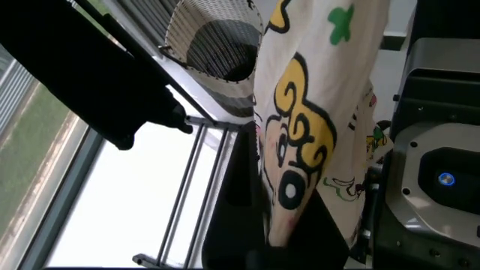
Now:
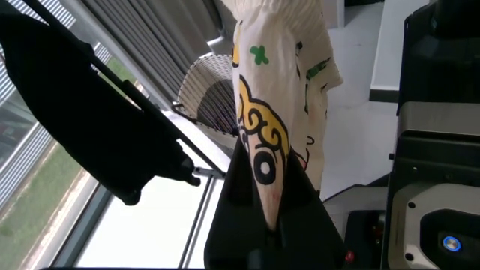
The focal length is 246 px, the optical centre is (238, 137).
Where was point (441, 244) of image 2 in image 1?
[437, 179]
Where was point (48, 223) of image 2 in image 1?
[37, 173]
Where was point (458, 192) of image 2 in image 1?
[461, 131]
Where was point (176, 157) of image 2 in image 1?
[167, 103]
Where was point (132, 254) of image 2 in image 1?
[127, 201]
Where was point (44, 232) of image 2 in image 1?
[34, 183]
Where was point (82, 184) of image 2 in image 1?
[67, 136]
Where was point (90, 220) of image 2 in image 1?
[81, 170]
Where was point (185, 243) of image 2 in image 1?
[178, 189]
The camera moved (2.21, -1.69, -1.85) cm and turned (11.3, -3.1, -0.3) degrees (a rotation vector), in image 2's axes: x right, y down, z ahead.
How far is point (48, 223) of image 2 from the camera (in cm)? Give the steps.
In image 1: (37, 173)
Lens distortion: small
With the camera's turn undone = (37, 173) rotated by (-11.3, 3.1, 0.3) degrees = (49, 221)
Disparity in y = 221 − 223 = -2 px, too small to triangulate
Depth ≈ 131.4 cm
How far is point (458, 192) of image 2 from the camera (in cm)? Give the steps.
In image 1: (461, 131)
Lens distortion: small
With the camera's turn undone = (461, 131) rotated by (-11.3, 3.1, 0.3) degrees = (490, 182)
Disparity in x = 490 − 458 = 32 px
Pixels from centre = 490 − 238 = 252 px
Depth = (focal length × move right − pixels from centre × move ahead) / disparity = (246 × 2.21 − 252 × (-1.85)) / 32 = (543.66 − (-466.2)) / 32 = 1009.86 / 32 = 31.6 cm
